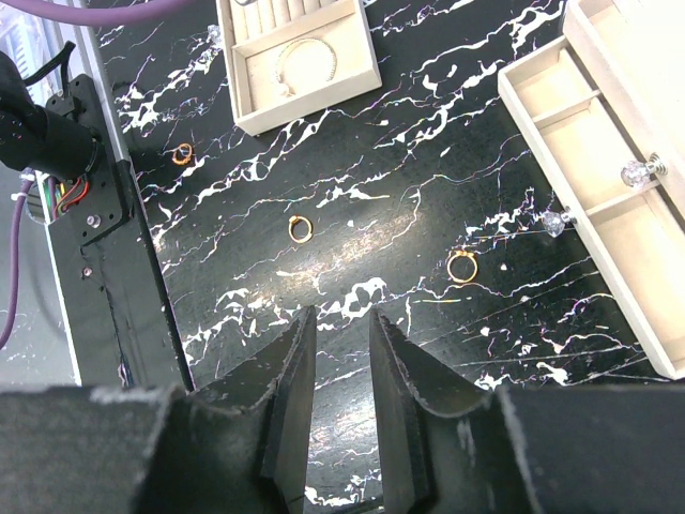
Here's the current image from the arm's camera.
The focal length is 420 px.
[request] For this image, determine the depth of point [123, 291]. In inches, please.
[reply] 16.7 inches, roughly.
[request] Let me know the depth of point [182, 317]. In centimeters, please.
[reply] 39.9 centimeters, roughly.
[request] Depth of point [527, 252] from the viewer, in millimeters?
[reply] I'd say 304 millimeters.
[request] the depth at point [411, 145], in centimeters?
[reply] 34.5 centimeters from the camera.
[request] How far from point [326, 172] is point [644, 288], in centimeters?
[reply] That's roughly 25.2 centimeters.
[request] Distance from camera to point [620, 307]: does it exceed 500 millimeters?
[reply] No
